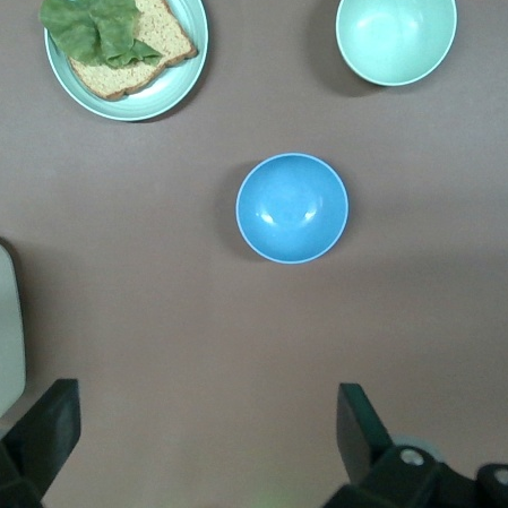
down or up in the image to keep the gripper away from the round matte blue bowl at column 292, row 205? Down.
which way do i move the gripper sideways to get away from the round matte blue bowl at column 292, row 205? Left.
